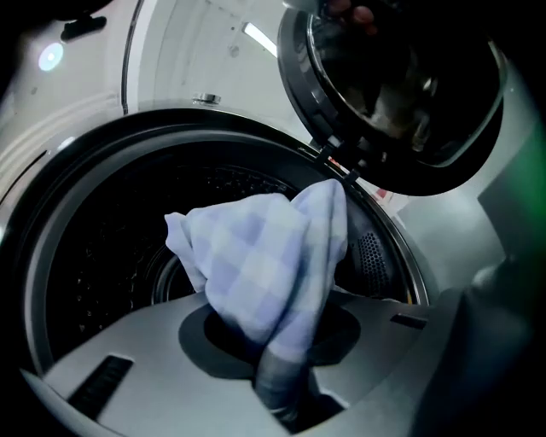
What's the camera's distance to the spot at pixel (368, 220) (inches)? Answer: ~9.4in.
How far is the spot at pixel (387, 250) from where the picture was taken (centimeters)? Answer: ~18.8cm.
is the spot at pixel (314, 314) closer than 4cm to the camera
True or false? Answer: False.
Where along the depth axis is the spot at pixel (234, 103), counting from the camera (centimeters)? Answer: ~208.9cm.
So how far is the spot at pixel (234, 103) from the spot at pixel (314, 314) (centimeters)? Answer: ~329.7cm.
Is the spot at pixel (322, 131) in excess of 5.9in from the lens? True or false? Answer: True.
